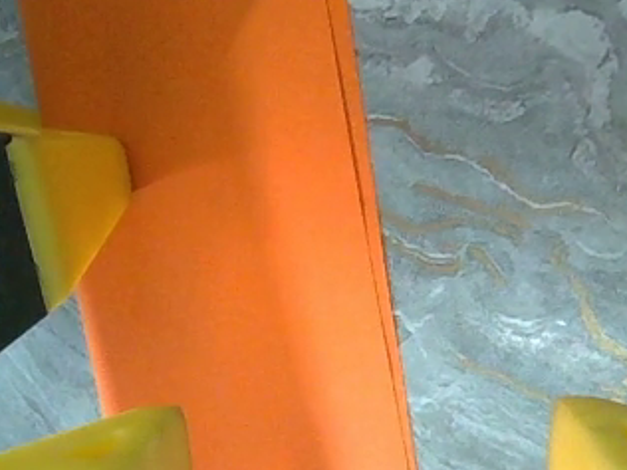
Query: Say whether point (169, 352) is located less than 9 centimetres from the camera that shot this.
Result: No.
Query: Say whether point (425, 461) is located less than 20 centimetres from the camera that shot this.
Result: Yes.
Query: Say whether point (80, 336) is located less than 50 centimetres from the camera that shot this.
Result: Yes.
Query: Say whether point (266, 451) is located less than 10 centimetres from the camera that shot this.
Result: No.
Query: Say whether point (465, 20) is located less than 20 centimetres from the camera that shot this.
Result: Yes.
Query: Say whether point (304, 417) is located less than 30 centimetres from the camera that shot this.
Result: Yes.
